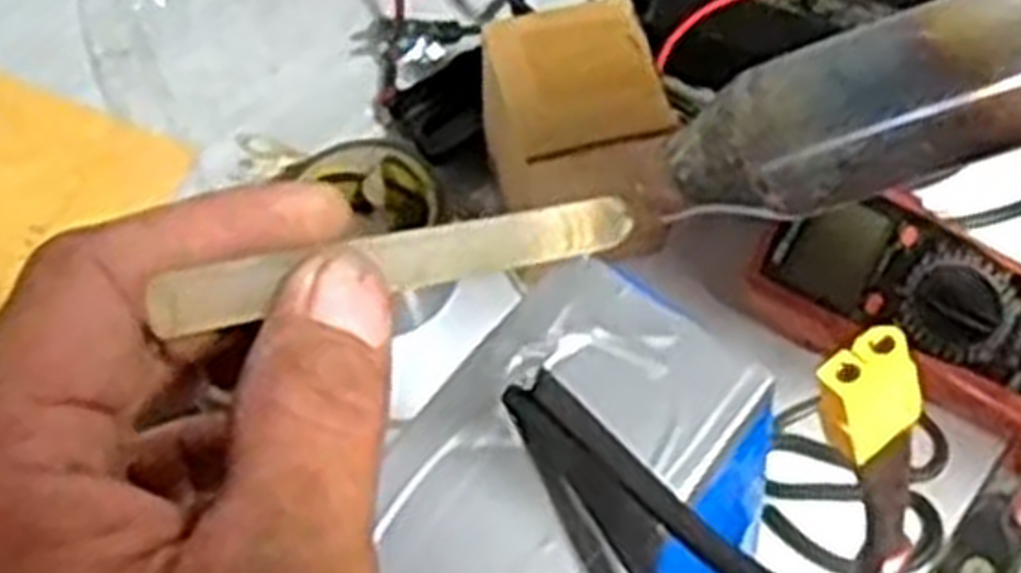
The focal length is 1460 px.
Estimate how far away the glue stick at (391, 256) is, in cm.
28.6
